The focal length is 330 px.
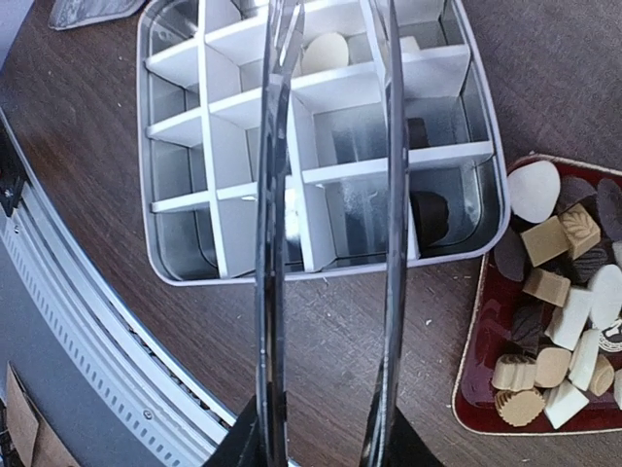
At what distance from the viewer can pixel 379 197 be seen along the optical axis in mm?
185

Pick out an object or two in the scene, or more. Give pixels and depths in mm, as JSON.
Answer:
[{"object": "divided metal box", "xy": [165, 126], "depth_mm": 166}, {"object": "chocolate", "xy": [559, 321], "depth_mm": 148}, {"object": "red tray", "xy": [474, 384], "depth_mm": 175}, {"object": "dark counter", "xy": [369, 330], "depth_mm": 196}]

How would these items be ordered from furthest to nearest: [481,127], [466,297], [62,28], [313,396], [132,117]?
[62,28] → [132,117] → [313,396] → [466,297] → [481,127]

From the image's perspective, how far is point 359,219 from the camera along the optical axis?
0.19 metres

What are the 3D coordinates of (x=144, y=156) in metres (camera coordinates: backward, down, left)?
(-0.167, -0.042, 0.097)

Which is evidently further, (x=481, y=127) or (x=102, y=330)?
(x=102, y=330)

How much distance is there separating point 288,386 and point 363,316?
0.249ft

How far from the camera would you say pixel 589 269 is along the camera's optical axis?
5.55 inches

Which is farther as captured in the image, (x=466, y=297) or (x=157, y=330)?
(x=157, y=330)

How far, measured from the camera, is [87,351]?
0.27 meters

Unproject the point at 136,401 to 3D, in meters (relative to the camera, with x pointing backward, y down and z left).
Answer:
(-0.251, 0.161, 0.169)

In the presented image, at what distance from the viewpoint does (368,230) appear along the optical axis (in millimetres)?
188

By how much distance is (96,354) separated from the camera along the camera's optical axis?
0.26 m

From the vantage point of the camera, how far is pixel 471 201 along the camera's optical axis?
0.17 metres

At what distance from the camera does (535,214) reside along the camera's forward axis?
147mm

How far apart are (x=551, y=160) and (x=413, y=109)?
3.31 inches

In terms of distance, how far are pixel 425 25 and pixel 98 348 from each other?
14.86 inches

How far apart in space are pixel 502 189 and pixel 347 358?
0.14 metres
